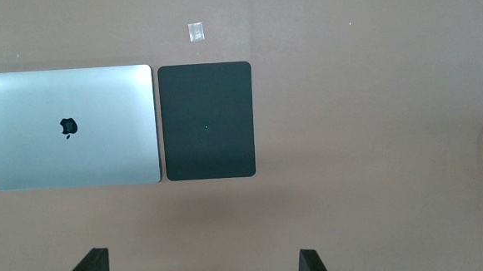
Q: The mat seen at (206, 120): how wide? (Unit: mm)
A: 160 millimetres
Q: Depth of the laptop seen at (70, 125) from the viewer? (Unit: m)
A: 0.570 metres
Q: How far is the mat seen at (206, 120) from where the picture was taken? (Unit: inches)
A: 22.6 inches
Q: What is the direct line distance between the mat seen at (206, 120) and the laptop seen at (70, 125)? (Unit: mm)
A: 241 millimetres
